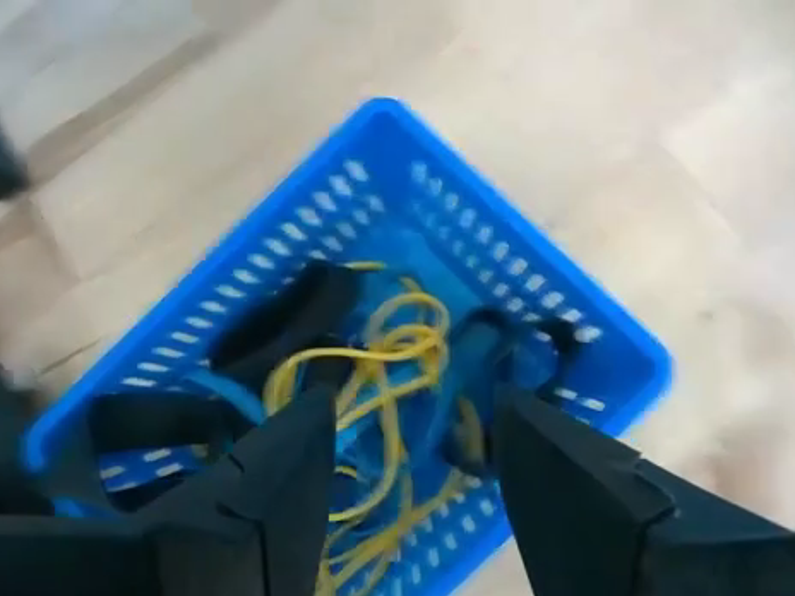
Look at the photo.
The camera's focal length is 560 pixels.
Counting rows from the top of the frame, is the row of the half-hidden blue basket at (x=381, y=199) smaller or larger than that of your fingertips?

The row number is smaller for the half-hidden blue basket at (x=381, y=199).

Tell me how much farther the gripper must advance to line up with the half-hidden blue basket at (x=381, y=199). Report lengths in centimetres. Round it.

The half-hidden blue basket at (x=381, y=199): 10 centimetres.

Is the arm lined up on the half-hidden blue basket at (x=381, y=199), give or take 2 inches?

Yes.

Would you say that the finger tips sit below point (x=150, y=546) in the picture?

No.

